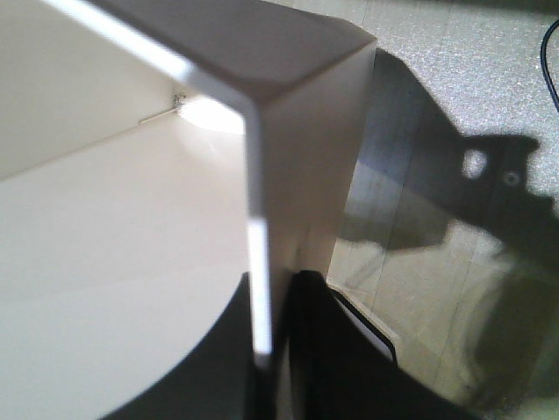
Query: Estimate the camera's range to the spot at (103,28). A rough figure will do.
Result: About 84 mm
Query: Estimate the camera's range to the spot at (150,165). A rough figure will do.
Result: About 471 mm
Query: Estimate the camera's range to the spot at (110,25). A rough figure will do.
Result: About 84 mm
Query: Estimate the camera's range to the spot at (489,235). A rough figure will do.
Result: About 678 mm
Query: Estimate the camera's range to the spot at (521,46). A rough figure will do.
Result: About 603 mm
